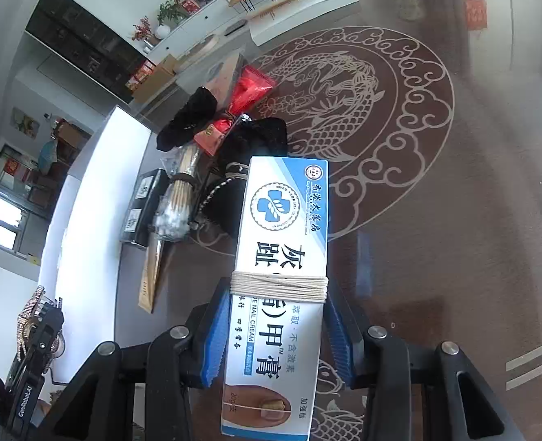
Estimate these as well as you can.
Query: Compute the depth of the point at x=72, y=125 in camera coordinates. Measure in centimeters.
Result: It's roughly 318.2 centimeters from the lens.
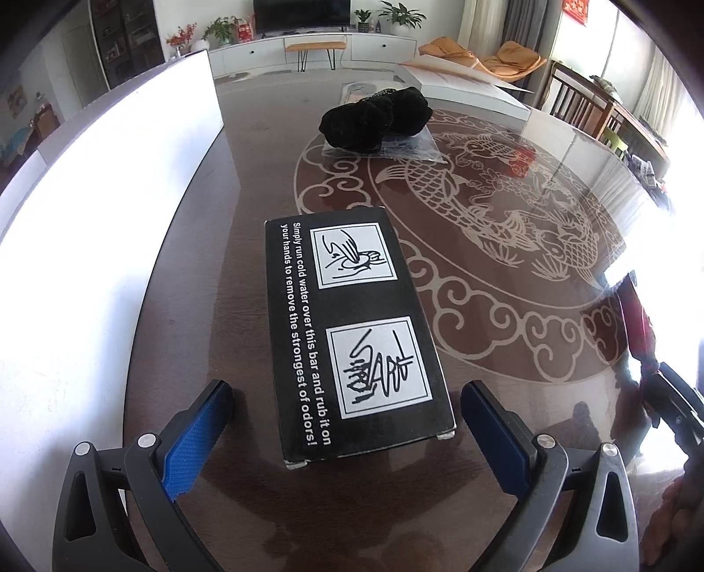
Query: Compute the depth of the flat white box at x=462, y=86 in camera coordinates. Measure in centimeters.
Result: It's roughly 28.0 centimeters from the lens.
